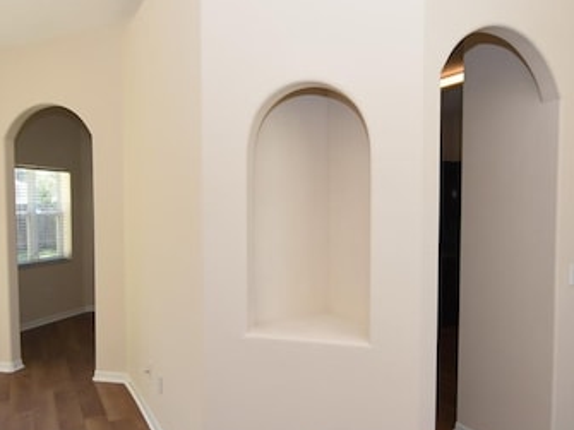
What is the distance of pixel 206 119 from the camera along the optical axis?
2.33 metres

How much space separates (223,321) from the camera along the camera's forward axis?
2.32m

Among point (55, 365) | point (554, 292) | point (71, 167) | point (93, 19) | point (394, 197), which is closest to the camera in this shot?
point (394, 197)

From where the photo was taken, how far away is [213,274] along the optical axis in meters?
2.33

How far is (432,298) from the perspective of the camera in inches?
80.7

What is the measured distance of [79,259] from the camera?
704 centimetres

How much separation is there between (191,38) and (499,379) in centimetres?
261

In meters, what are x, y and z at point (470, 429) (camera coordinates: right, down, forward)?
(1.20, 1.40, 2.99)

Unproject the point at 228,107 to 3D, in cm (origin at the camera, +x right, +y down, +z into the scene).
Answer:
(-26, -49, 228)

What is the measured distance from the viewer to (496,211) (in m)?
2.83

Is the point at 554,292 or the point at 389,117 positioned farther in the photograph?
the point at 554,292

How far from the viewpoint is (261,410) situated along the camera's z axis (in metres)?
2.28

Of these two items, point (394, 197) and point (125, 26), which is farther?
point (125, 26)

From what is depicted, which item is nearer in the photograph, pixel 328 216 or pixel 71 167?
pixel 328 216

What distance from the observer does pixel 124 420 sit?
3547 millimetres

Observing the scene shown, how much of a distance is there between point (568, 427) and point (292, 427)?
1594 millimetres

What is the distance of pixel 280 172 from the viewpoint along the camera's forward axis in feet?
8.38

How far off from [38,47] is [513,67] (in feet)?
12.7

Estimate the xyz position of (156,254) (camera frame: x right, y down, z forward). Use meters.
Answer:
(-0.84, 0.27, 3.25)

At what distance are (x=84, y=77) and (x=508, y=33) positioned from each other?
3.43 m

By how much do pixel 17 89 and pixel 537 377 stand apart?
468 cm

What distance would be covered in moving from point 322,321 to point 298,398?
45 centimetres

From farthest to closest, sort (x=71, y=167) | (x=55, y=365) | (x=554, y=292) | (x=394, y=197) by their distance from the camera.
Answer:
(x=71, y=167), (x=55, y=365), (x=554, y=292), (x=394, y=197)
